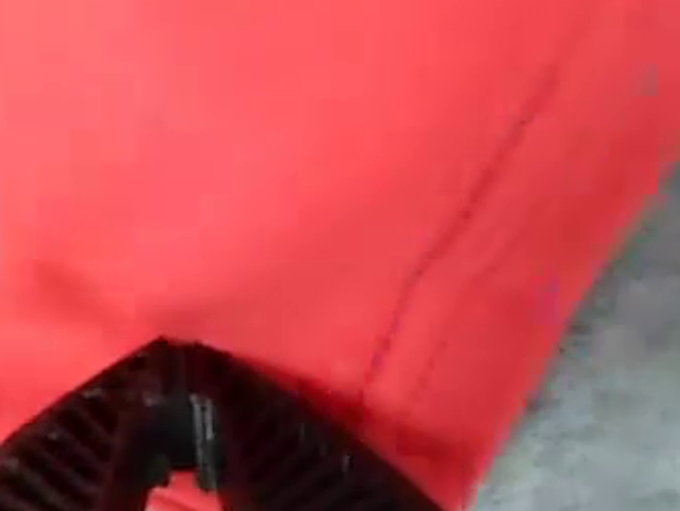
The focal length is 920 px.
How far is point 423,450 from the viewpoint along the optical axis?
138mm

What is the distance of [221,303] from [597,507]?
0.069 metres

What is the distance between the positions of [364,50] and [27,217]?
0.050m

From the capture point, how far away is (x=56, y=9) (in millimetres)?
102

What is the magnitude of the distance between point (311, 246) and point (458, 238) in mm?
18

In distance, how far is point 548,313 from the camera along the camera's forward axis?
0.124 m

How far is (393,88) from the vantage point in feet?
0.348

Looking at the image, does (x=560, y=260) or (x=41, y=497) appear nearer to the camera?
(x=41, y=497)

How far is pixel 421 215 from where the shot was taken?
0.380 feet

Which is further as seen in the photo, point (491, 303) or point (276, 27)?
point (491, 303)

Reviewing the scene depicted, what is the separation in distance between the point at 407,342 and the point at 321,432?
0.072ft

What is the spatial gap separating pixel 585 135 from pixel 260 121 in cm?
3.7

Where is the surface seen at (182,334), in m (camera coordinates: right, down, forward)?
(-0.022, 0.011, 0.129)

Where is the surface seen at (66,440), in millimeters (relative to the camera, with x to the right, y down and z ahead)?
(-31, 21, 104)

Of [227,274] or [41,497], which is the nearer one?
[41,497]

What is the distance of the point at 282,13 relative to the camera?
102 mm

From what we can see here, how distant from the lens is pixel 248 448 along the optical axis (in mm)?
109

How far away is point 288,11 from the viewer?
0.101 metres

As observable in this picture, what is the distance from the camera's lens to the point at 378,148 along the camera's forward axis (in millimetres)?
110

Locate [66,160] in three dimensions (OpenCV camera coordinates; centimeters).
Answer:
(-3.4, -1.2, 11.4)
